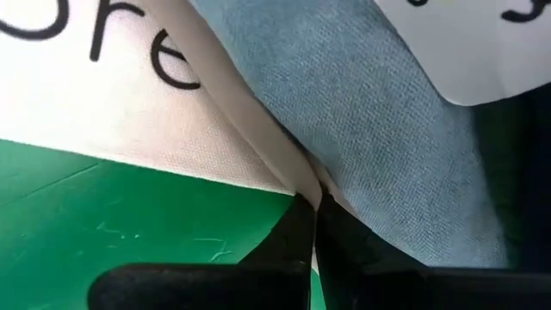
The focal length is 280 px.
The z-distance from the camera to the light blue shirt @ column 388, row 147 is 9.2 cm.
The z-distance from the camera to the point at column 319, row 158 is 9.5 cm.
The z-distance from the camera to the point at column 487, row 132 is 9.8 cm.
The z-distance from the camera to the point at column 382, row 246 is 6.5 cm.
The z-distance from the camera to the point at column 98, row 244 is 8.8 cm.
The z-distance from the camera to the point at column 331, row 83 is 8.5 cm.
